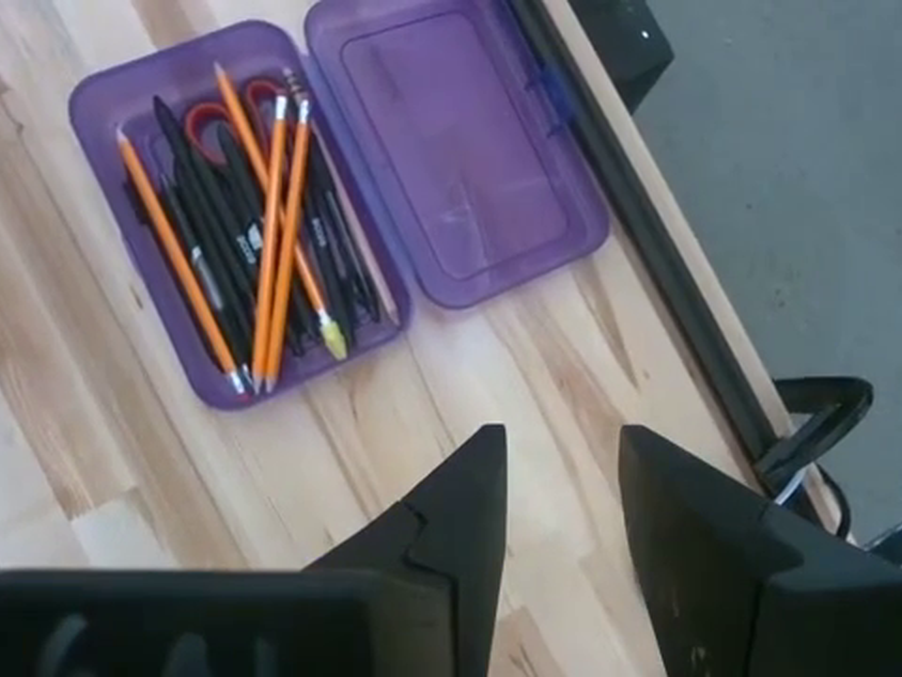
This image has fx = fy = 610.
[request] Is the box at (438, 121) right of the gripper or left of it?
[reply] left
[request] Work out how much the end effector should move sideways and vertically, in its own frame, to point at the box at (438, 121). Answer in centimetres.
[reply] 6.0 centimetres to the left, 5.1 centimetres up
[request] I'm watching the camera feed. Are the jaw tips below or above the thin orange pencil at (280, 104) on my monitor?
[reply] below
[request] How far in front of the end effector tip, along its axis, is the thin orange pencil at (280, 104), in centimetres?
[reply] 31.2 centimetres
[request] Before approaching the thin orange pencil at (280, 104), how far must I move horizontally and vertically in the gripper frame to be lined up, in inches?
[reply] 6.1 inches to the left, 2.4 inches up
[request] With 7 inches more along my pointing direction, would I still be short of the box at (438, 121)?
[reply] yes
